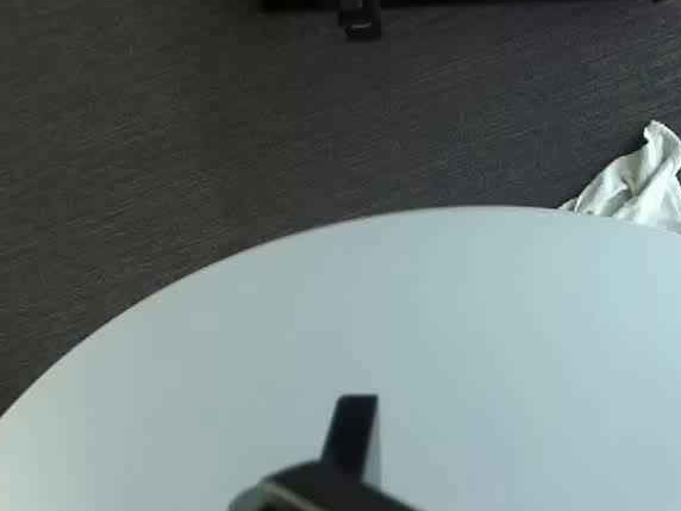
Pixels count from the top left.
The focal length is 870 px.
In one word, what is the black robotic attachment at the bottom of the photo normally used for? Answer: Gripping
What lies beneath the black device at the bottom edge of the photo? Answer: A large, smooth white surface with a curved edge lies beneath the black device.
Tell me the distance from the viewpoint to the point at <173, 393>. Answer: Approx. 684 millimeters.
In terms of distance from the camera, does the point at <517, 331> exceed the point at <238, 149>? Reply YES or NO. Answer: NO.
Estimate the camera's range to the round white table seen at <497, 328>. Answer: Approx. 642 millimeters.
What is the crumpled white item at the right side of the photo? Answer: A cloth or tissue
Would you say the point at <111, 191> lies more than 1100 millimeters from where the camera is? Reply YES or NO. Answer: YES.
